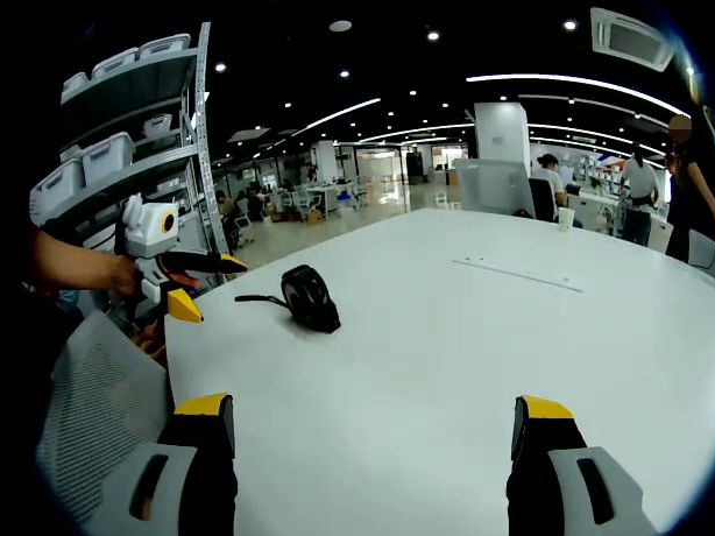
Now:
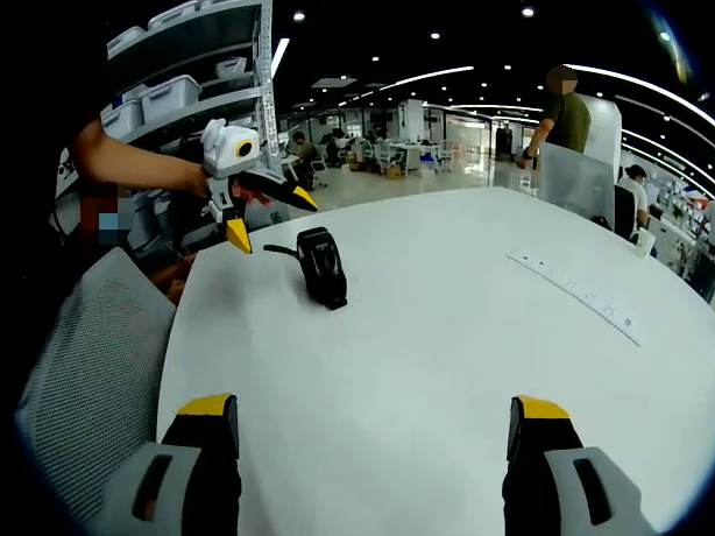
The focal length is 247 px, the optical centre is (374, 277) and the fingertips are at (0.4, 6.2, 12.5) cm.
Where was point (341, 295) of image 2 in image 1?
[337, 319]
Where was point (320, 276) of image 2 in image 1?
[315, 307]
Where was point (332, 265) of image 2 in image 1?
[323, 295]
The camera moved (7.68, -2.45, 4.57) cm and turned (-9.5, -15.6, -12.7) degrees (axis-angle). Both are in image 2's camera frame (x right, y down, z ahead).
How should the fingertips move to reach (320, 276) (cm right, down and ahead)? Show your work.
In image 1: (315, 307)
Lens distortion: small
Corrected for the turn = (315, 307) rotated by (9.5, 15.6, 12.7) degrees = (383, 260)
Parallax in x = 383 - 320 = 63 px
Pixels from centre = 383 - 374 = 9 px
Depth = (focal length * move right - pixels from centre * move ahead) / parallax = (247 * 7.68 - 9 * 4.57) / 63 = (1896.96 - 41.13) / 63 = 1855.83 / 63 = 29.5 cm
Right of the camera ≈ -6.6 cm
Down from the camera ≈ -0.1 cm
From the fingertips = (right, down, depth) - fingertips = (-6.6, -0.1, 29.5) - (0.4, 6.2, 12.5) = (-7.0, -6.3, 17.0) cm
If I closed now, would that point be between the fingertips? no
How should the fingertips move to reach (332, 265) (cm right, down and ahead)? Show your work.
In image 1: (323, 295)
Lens distortion: small
Corrected for the turn = (323, 295) rotated by (9.5, 15.6, 12.7) degrees = (392, 250)
Parallax in x = 392 - 332 = 60 px
Pixels from centre = 392 - 374 = 18 px
Depth = (focal length * move right - pixels from centre * move ahead) / parallax = (247 * 7.68 - 18 * 4.57) / 60 = (1896.96 - 82.26) / 60 = 1814.7 / 60 = 30.2 cm
Right of the camera = (x - centre x) * depth / focal length = (332 - 374) * 30.2 / 247 = -5.1 cm
Down from the camera = (y - centre y) * depth / focal length = (265 - 277) * 30.2 / 247 = -1.5 cm
From the fingertips = (right, down, depth) - fingertips = (-5.1, -1.5, 30.2) - (0.4, 6.2, 12.5) = (-5.5, -7.7, 17.7) cm
If I closed now, would that point be between the fingertips? no
